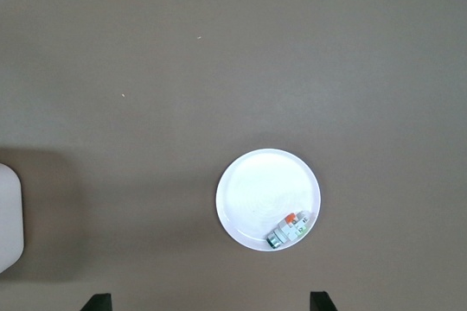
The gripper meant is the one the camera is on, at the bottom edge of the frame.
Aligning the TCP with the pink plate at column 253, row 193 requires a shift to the right.
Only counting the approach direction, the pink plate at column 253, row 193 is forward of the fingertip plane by seventeen inches.
